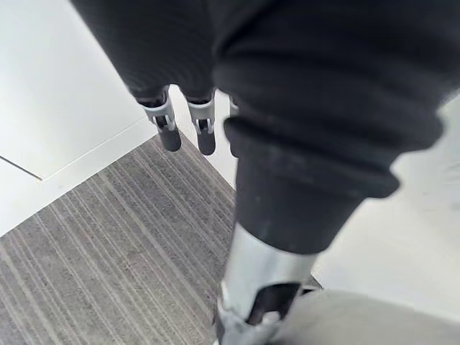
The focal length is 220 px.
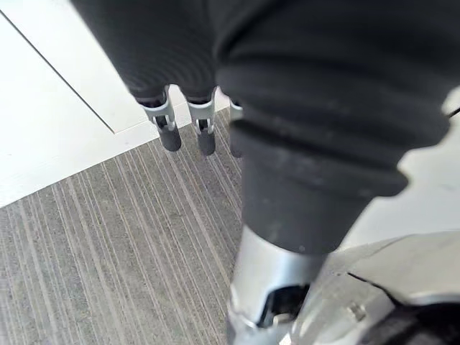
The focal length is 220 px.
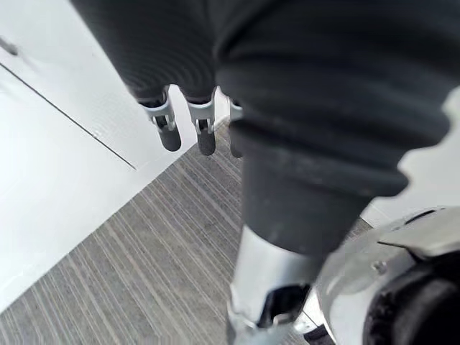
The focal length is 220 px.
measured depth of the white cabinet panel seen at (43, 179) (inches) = 19.9
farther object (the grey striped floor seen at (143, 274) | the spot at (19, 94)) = grey striped floor seen at (143, 274)
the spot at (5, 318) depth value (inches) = 26.8
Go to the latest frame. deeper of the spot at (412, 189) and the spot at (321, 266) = spot at (412, 189)
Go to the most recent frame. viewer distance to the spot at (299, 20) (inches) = 1.7
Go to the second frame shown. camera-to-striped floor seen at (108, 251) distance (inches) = 23.7
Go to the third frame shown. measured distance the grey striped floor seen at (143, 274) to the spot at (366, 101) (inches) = 28.9
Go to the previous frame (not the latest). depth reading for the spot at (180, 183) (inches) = 25.6
